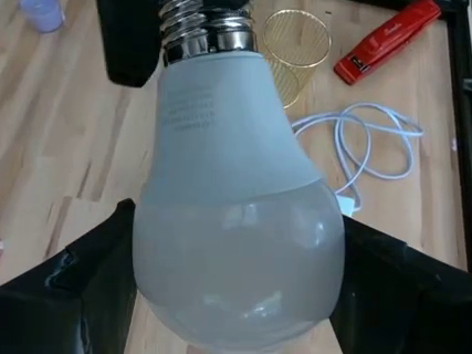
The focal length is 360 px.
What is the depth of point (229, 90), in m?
0.087
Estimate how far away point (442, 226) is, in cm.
44.3
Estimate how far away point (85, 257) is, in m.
0.070
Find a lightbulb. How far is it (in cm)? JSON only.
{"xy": [236, 232], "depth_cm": 7.7}
